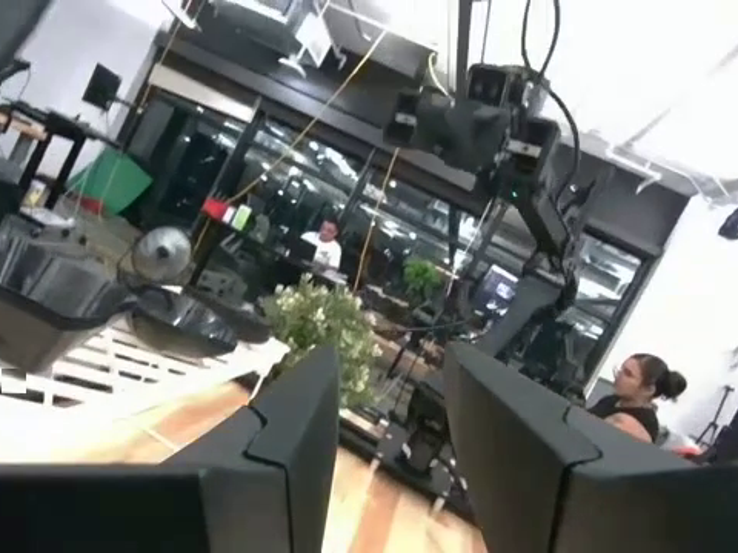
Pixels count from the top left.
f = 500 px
- Need depth of the spot at (503, 394) from the camera.
- About 0.08 metres from the camera.
- Need depth of the spot at (129, 518) from the camera.
- About 0.03 metres from the camera.
- Need depth of the plates at (0, 300) from the camera.
- About 0.22 metres from the camera.
- Need depth of the spot at (166, 158) from the camera.
- About 4.99 metres from the camera.
- Need depth of the spot at (701, 303) from the camera.
- About 4.07 metres from the camera.
- Need depth of the spot at (640, 214) from the camera.
- About 4.63 metres from the camera.
- Depth of the spot at (200, 201) from the viewer?
- I'd estimate 4.93 metres.
- Length of the straight line joining the spot at (166, 158) and the spot at (503, 394)?
- Looks like 5.47 metres.
